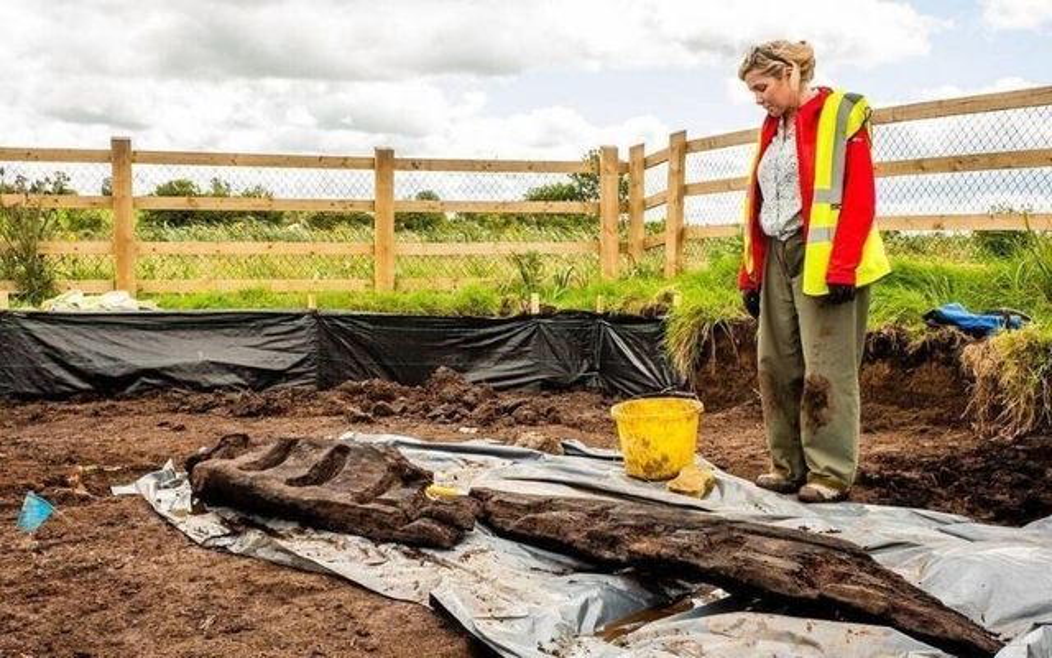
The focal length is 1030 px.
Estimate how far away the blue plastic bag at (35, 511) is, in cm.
418.4
